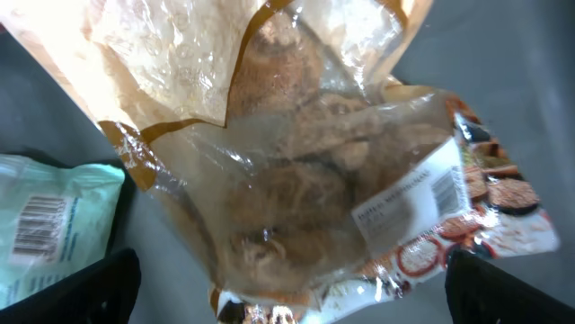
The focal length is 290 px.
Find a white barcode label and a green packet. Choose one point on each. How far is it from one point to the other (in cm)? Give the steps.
White barcode label: at (42, 214), depth ≈ 12.2 cm
Green packet: at (58, 202), depth ≈ 12.4 cm
Difference across the image ≈ 0.7 cm
Depth difference = 12.4 − 12.2 = 0.2 cm
Distance = √(difference across the image² + depth difference²) = √(0.7² + 0.2²) = 0.7 cm
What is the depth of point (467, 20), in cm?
14.8
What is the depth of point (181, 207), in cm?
14.6
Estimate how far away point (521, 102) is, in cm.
14.9
